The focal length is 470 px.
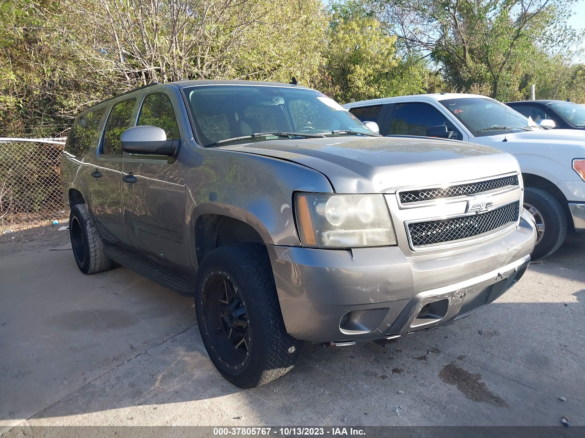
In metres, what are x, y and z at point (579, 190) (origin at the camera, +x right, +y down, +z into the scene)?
(2.79, -0.28, 4.52)

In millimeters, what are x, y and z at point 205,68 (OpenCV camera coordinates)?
(-1704, -2959, 9148)

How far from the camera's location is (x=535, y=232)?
9.96 feet

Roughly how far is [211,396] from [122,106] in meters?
2.84

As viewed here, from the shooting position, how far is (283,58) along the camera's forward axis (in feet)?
33.7

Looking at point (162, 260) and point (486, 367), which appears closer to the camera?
point (486, 367)

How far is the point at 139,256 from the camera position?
403cm

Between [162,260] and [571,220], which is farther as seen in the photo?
[571,220]

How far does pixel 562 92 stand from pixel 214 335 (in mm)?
26453

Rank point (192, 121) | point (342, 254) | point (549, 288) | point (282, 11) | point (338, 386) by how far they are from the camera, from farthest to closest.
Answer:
point (282, 11), point (549, 288), point (192, 121), point (338, 386), point (342, 254)

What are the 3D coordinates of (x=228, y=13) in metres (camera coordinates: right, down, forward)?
(-1.20, -3.86, 8.71)

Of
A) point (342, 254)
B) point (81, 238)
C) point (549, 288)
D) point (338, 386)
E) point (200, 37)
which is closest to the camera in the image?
point (342, 254)

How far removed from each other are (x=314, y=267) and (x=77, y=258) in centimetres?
394

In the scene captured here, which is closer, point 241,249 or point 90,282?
point 241,249

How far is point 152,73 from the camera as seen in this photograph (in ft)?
27.4

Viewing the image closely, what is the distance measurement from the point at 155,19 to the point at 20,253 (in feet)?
14.4

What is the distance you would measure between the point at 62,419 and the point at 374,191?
2.09 m

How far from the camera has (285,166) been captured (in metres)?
2.40

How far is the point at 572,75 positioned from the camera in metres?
24.4

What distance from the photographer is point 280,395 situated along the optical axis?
2.67m

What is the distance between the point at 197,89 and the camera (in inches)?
139

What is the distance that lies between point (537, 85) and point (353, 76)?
13045 millimetres

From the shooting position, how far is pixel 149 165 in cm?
348
